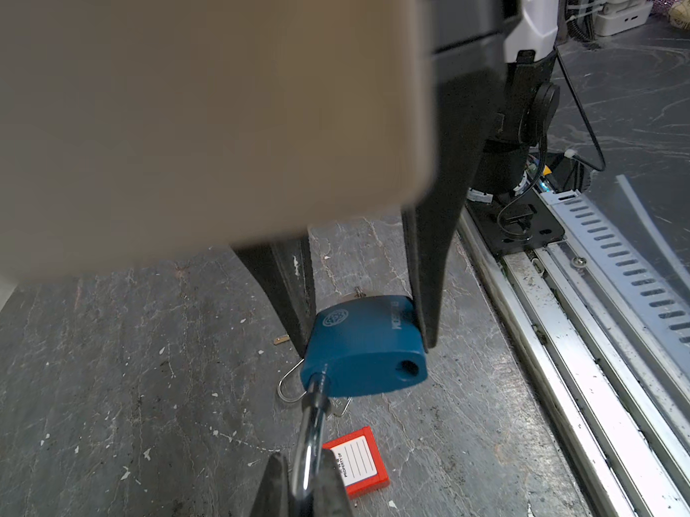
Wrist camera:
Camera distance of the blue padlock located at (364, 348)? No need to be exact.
Approx. 10 cm
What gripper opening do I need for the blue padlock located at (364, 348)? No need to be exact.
Approx. 4 cm
